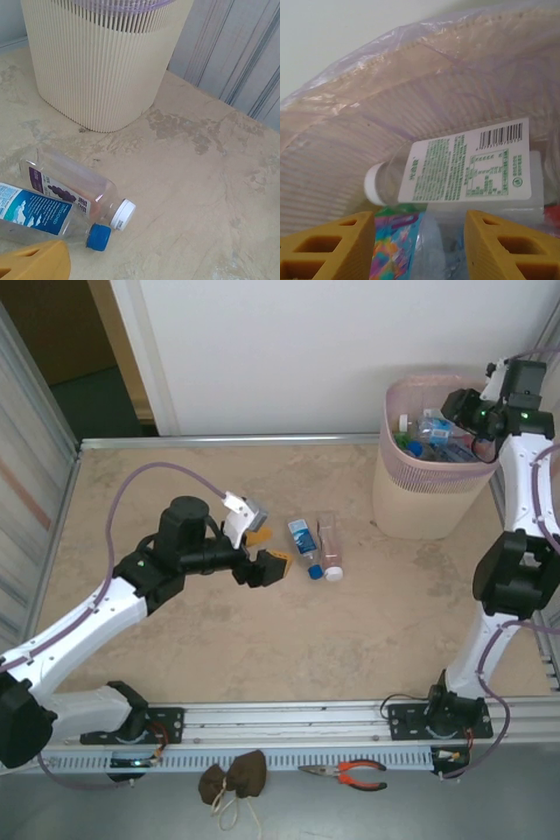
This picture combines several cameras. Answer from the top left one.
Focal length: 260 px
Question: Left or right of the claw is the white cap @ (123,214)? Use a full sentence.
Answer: For alignment with the white cap @ (123,214), the direction of travel is left.

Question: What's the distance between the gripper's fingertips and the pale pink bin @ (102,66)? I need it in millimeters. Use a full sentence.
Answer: The pale pink bin @ (102,66) is located 320mm from the end effector's fingertips.

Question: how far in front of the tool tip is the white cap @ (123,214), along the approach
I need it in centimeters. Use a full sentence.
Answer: Counting only the direction the gripper points, the white cap @ (123,214) is ahead of the jaw tips by 19cm.

